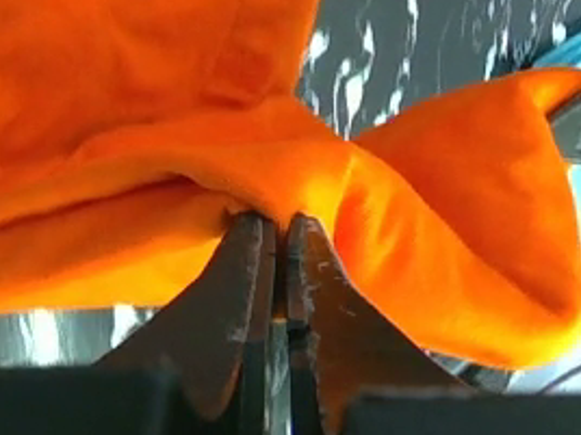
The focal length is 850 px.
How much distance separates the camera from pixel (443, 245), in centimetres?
18.5 centimetres
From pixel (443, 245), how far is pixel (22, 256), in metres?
0.096 metres
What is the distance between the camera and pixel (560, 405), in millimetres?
34 millimetres
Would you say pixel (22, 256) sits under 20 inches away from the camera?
Yes
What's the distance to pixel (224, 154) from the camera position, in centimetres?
14.9 centimetres
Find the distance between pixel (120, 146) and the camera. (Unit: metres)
0.264 metres
